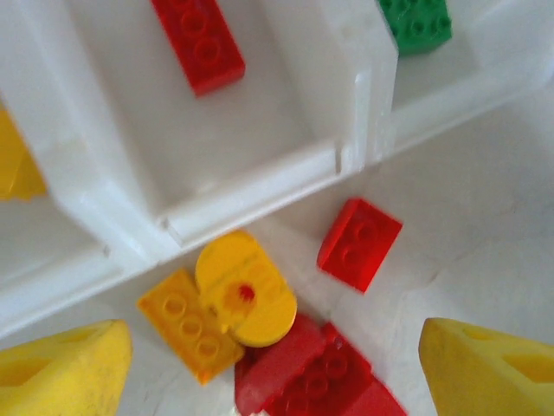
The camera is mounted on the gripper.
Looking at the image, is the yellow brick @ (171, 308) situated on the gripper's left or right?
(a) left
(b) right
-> a
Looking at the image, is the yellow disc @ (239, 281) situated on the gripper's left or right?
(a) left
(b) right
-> a
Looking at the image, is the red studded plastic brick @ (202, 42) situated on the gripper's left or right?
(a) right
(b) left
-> b
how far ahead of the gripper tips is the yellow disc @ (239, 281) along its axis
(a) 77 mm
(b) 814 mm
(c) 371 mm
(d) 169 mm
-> a
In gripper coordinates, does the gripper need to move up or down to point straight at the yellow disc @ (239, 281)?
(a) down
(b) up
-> a
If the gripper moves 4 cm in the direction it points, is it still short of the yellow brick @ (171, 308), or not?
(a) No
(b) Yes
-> b
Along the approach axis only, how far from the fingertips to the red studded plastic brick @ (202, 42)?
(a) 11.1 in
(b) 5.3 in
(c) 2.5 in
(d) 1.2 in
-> b
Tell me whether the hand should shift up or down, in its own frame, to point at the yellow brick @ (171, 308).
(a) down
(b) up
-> a
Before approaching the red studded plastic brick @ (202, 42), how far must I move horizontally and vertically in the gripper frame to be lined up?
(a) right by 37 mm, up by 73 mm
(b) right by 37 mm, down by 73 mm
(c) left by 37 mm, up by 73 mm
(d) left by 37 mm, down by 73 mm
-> c
